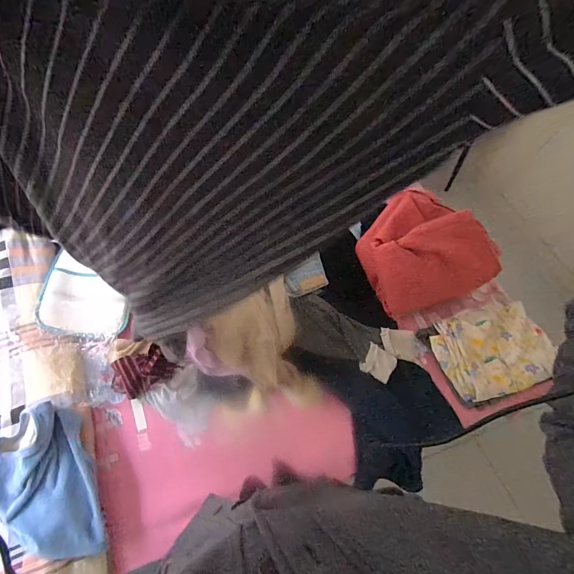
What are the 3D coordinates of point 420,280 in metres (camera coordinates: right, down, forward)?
(0.335, -0.010, 0.908)

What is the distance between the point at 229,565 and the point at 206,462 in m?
0.60

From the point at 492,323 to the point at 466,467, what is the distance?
0.37 m

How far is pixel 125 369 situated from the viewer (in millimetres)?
729

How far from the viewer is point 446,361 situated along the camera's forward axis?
0.91 metres

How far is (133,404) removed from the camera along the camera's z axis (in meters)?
0.75

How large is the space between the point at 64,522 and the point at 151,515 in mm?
176

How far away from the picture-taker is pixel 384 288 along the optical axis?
95.2 centimetres

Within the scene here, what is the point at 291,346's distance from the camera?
0.79 m

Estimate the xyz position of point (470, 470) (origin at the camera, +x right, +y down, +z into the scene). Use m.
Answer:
(0.444, 0.452, 0.847)

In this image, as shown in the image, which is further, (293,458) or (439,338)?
(439,338)

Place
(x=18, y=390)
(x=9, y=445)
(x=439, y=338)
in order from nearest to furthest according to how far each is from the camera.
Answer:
(x=9, y=445), (x=18, y=390), (x=439, y=338)

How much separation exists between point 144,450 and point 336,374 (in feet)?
1.57

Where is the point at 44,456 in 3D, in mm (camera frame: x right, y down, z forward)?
(-480, 337, 608)

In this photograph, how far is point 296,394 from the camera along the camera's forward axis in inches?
31.14

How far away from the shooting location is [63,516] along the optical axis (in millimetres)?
571

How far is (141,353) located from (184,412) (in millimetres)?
172

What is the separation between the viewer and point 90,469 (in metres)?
0.64

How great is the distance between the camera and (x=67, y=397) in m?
0.70

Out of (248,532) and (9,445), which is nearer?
(248,532)

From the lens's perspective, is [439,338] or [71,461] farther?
[439,338]

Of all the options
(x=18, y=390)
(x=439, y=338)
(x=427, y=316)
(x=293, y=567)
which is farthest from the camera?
(x=427, y=316)

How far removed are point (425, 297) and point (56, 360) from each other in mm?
912
